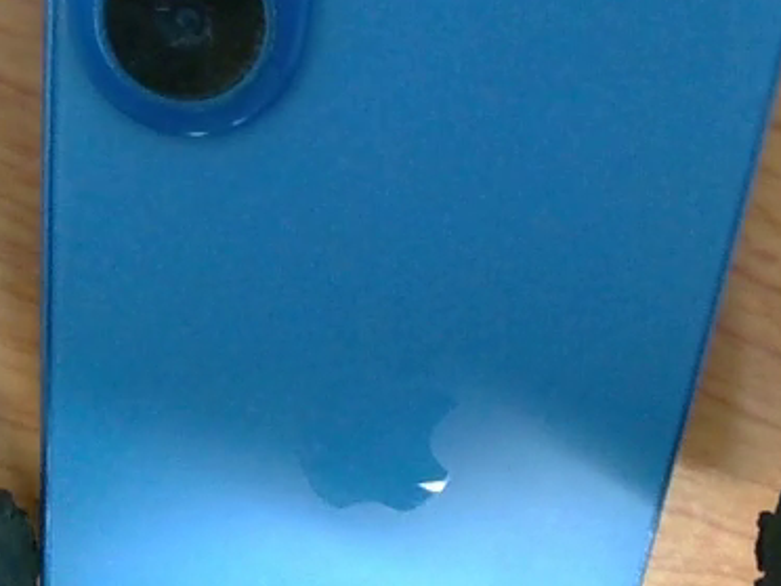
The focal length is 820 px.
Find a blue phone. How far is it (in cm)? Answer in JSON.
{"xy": [423, 11], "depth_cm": 7.6}
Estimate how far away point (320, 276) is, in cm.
8.4
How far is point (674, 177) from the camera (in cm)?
8.4
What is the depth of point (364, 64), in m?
0.078
